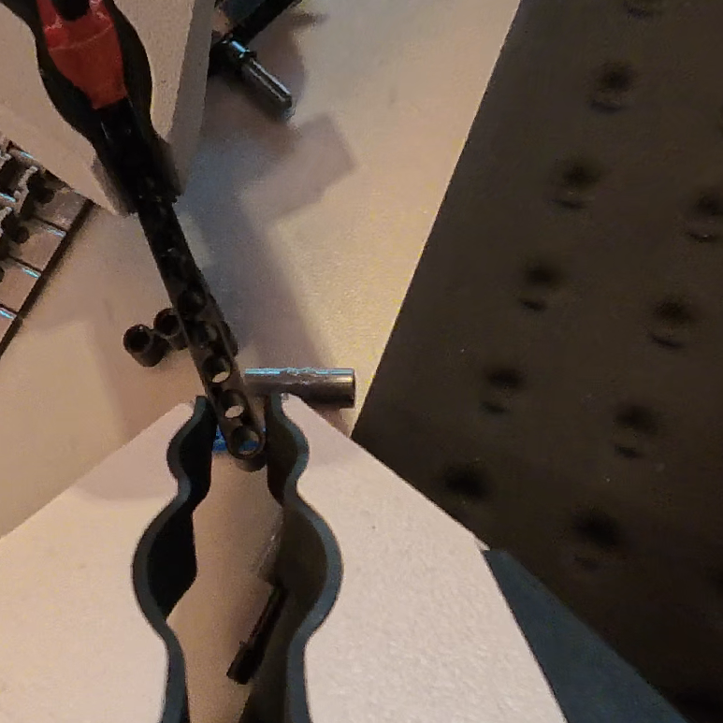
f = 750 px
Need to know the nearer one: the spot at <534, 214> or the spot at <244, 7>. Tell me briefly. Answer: That would be the spot at <534, 214>.
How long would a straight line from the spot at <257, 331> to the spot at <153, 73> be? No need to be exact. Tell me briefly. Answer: 2 inches or so.
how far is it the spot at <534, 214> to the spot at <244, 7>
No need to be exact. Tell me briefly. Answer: I get 4 inches.
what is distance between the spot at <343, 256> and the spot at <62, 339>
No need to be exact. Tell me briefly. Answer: It's about 3 inches.
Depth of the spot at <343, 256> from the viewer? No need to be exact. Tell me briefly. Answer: The depth is 7 inches.
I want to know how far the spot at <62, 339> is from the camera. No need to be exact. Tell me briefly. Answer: That's 7 inches.
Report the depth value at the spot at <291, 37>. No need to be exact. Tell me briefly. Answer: That's 8 inches.
